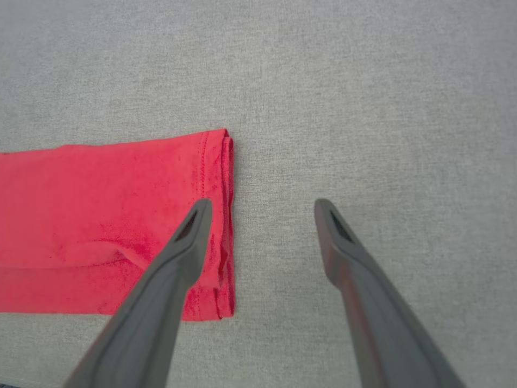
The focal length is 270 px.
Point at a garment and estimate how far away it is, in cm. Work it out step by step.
Location: (48, 222)
Edges: (74, 145), (74, 312)
Apparent size = 312 - 145 = 167 px
Actual size ~ 13.8 cm
Depth = focal length * actual size / apparent size = 270 * 13.8 / 167 = 22.3 cm
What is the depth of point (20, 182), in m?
0.227
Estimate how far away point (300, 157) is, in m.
0.201
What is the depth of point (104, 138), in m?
0.230
